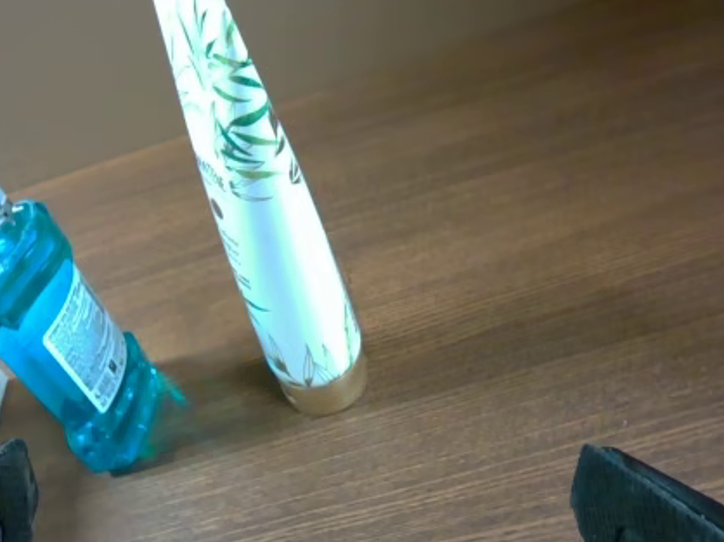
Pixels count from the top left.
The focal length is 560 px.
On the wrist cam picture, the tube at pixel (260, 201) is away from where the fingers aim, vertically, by 0.5 centimetres up.
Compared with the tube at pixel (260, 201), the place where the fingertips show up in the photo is lower.
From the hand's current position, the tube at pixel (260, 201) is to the left.
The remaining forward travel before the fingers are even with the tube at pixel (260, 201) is 12.8 centimetres.
